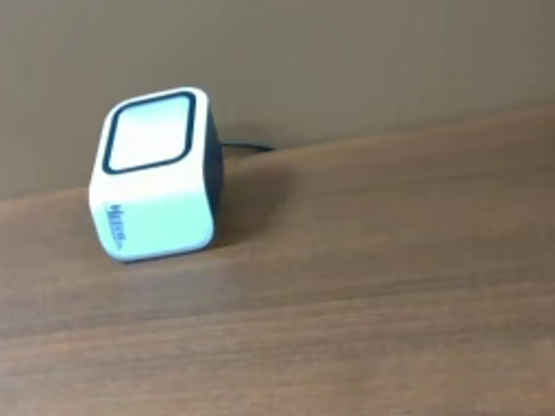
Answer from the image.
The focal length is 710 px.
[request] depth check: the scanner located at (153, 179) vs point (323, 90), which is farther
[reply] point (323, 90)
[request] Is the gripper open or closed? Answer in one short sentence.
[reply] The gripper isn't visible in this photo, so I can't tell.
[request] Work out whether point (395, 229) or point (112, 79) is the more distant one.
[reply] point (112, 79)
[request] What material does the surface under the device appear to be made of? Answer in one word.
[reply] Wood
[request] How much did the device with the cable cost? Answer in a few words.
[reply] Can't tell from the photo.
